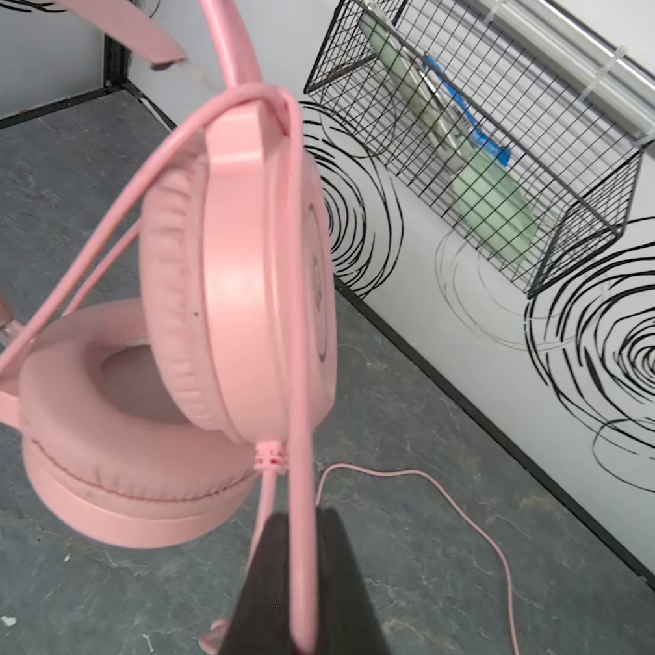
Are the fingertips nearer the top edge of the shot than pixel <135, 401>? no
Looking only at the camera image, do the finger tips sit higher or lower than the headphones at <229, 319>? lower
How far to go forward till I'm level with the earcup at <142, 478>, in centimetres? about 5.8 centimetres
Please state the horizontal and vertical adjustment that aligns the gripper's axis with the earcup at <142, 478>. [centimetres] 5.9 centimetres to the left, 5.1 centimetres down
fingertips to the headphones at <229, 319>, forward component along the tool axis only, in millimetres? about 40 millimetres
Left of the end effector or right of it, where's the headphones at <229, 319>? left
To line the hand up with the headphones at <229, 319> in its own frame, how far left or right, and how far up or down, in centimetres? 1.8 centimetres to the left, 2.6 centimetres up
